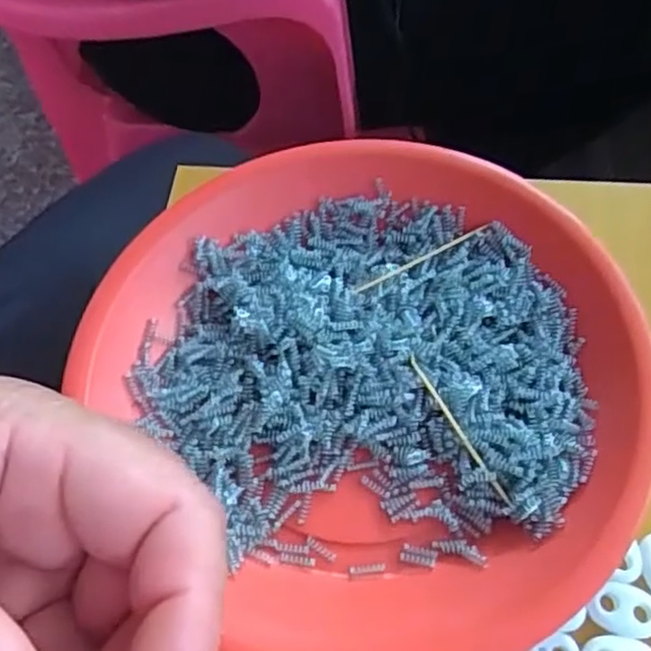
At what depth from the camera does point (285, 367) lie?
254 mm

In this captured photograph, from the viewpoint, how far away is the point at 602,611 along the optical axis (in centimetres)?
21.2

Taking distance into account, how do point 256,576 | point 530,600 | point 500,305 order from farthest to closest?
1. point 500,305
2. point 256,576
3. point 530,600

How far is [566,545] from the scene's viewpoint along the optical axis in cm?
21.0

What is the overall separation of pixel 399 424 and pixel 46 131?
1.03 metres

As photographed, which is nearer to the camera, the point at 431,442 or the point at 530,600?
the point at 530,600

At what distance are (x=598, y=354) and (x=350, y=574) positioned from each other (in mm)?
113

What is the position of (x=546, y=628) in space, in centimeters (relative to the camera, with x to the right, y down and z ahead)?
(6.2, 8.4, 19.2)

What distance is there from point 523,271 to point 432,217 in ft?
0.14

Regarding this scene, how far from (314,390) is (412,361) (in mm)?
36

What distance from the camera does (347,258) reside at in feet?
0.91

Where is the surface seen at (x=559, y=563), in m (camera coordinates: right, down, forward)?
(0.070, 0.071, 0.206)

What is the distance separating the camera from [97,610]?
13.6 cm

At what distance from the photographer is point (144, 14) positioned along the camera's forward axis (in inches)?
18.01

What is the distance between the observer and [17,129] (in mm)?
1118

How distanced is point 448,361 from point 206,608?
14.9cm

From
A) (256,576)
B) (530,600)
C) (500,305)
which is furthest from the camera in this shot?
(500,305)

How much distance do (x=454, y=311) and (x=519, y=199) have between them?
1.99 inches

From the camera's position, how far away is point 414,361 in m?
0.25

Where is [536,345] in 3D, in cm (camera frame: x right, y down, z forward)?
(7.5, 0.7, 24.6)

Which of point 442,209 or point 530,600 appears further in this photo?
point 442,209

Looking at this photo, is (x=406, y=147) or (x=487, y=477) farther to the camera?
(x=406, y=147)

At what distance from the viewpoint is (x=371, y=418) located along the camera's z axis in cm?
24.4
